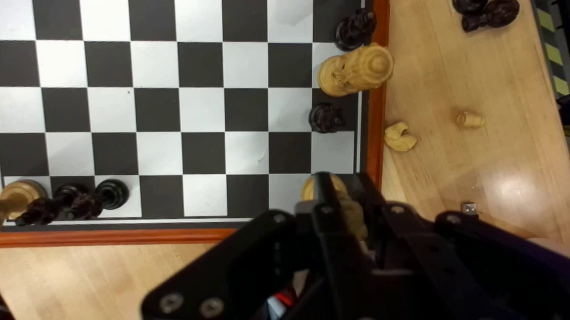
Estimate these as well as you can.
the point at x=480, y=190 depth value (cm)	34.1
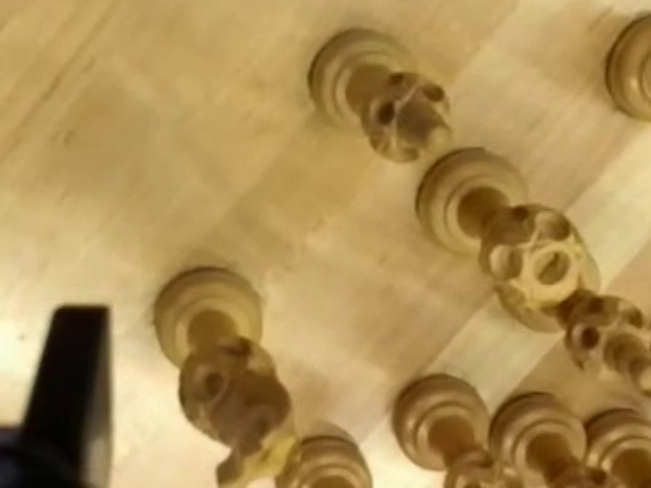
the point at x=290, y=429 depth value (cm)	26.0
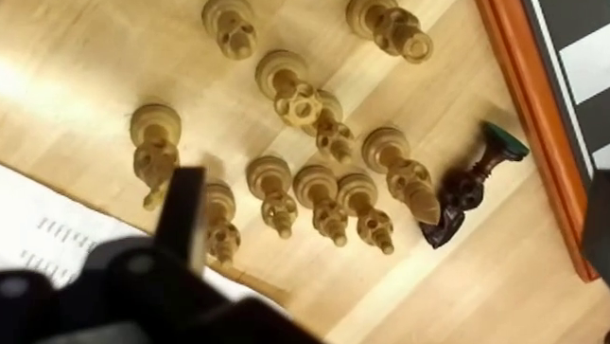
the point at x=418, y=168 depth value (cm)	40.0
